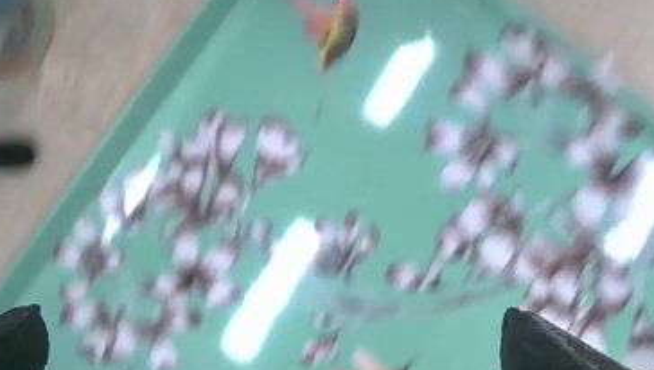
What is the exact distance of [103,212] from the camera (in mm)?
442

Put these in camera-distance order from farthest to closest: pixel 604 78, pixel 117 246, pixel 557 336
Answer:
pixel 117 246, pixel 604 78, pixel 557 336

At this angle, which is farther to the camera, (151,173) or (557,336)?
(151,173)

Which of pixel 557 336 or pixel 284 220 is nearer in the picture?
pixel 557 336

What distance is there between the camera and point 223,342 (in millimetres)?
438

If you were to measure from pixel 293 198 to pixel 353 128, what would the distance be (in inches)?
2.00

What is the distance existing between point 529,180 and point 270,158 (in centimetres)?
14.1

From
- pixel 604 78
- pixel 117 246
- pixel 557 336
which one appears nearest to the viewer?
pixel 557 336

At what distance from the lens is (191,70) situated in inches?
17.02

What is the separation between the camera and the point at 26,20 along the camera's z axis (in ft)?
1.331

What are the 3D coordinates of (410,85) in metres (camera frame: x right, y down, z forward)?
(0.045, -0.054, 0.420)

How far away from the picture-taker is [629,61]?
0.411m

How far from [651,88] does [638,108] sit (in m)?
0.015

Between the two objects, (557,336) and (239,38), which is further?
(239,38)

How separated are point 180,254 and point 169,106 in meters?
0.084

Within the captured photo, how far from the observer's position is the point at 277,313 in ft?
1.423

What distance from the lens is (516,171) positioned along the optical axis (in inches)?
16.39

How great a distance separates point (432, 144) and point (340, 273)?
0.286ft

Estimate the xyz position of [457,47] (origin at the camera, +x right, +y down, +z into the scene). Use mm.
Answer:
(70, -74, 416)

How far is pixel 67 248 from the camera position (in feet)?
1.463

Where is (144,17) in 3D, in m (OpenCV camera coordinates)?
(-0.104, -0.095, 0.437)

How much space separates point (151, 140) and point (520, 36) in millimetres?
210

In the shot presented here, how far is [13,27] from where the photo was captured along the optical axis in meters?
0.393
